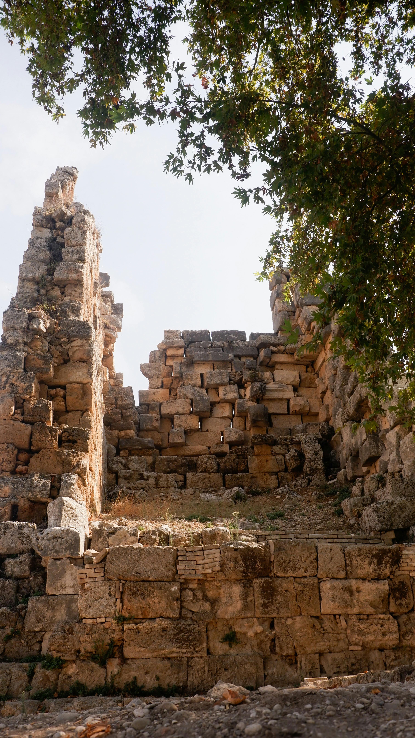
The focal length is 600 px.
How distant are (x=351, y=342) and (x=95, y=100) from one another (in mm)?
4138

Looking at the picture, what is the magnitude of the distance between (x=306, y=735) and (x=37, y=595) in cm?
397

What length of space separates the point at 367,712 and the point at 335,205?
4780 mm

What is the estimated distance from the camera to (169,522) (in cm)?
900

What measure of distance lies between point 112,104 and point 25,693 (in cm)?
650

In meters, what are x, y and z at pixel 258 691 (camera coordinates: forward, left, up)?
(5.32, -0.46, -2.86)

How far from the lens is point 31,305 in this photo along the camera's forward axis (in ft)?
33.2

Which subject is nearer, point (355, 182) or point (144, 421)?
point (355, 182)

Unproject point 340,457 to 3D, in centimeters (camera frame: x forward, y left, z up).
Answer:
(1212, -269, -179)

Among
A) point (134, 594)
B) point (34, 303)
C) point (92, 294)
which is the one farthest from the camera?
point (92, 294)

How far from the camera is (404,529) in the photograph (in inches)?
314

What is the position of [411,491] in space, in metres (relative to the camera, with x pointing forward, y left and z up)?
(8.36, -2.85, -1.71)

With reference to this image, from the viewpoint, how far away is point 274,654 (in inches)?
258

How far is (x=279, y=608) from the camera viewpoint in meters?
6.74

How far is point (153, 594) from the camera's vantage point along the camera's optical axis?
670cm

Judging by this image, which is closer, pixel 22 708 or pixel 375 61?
pixel 22 708

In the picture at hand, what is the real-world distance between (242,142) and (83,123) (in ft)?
6.26

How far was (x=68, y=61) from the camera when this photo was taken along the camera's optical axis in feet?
24.0

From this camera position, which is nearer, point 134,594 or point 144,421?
point 134,594

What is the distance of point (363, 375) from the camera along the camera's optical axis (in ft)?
22.1

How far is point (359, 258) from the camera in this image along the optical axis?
6039 mm

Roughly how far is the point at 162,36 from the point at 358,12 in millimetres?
2281

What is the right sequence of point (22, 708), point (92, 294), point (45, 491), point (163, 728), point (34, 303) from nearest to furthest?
point (163, 728) < point (22, 708) < point (45, 491) < point (34, 303) < point (92, 294)
